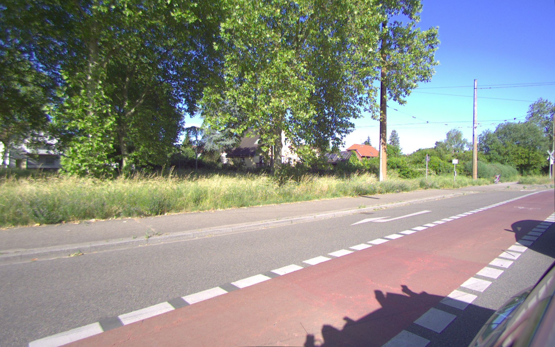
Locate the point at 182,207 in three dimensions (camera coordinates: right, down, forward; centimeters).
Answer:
(-286, 114, 902)

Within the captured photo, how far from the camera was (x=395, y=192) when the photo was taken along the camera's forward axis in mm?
16547

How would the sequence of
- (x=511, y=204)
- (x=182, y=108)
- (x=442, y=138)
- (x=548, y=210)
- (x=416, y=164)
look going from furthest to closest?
(x=442, y=138)
(x=416, y=164)
(x=182, y=108)
(x=511, y=204)
(x=548, y=210)

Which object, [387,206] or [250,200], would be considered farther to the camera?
[387,206]

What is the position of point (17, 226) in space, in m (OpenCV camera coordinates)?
(-5.87, 1.25, 6.57)

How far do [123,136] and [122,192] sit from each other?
45.9ft

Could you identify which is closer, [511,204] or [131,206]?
[131,206]

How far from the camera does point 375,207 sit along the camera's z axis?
11374 millimetres

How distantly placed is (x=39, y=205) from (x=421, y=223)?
989 cm

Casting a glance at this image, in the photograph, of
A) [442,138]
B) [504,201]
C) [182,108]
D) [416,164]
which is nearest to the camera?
[504,201]

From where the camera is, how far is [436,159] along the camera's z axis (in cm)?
3399

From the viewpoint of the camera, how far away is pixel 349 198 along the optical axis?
13244mm

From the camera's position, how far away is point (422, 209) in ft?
36.3

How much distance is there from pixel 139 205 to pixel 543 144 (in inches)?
2770

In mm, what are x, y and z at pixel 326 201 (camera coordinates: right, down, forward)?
(2182, 1263, 11863)

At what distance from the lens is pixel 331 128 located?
1778 cm

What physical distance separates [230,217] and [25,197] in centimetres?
498

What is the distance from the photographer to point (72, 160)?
11661 millimetres

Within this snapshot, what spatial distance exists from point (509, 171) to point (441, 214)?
38489 mm

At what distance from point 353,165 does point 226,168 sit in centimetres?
1842

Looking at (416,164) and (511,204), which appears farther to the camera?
(416,164)

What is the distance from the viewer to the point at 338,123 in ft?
55.6

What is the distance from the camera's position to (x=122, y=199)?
8.47 m
